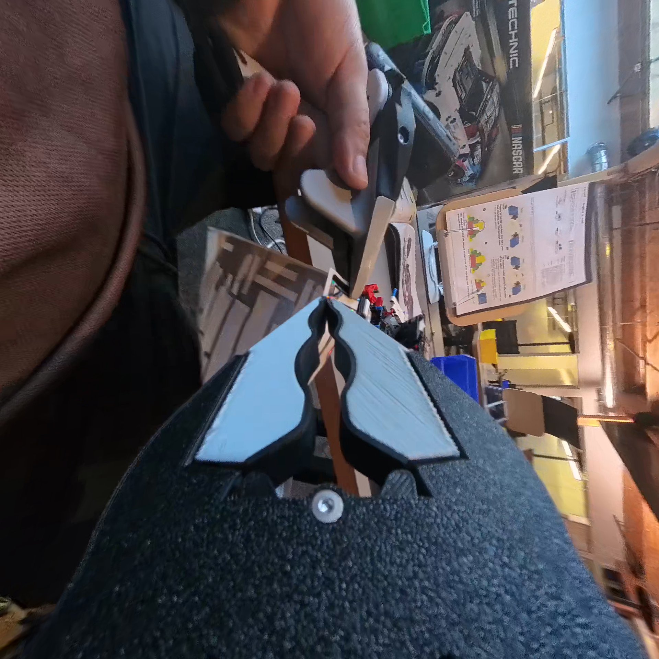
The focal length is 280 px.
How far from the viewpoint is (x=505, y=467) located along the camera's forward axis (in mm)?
62

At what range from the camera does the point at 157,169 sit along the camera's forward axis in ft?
0.787

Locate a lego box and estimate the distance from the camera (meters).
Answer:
(474, 89), 0.588 meters

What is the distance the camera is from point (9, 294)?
10.2cm

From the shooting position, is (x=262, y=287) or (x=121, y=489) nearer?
(x=121, y=489)

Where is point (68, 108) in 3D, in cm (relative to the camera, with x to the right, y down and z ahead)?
(-9.0, -7.6, 9.6)

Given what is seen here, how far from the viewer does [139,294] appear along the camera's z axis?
22.4 cm

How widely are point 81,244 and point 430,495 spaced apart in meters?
0.158

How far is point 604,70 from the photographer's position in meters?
4.877

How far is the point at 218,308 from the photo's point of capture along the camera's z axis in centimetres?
19.9

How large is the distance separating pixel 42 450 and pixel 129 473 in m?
0.175

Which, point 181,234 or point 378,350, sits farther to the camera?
point 181,234

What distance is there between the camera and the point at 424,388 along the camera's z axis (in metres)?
0.083

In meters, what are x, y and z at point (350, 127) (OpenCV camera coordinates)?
(0.012, -0.117, 0.160)

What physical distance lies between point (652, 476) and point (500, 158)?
7.175m

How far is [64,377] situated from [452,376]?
949mm

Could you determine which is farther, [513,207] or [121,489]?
[513,207]

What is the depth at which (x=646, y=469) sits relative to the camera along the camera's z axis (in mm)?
4851

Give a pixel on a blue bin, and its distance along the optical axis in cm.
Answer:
(457, 371), 91.1 cm
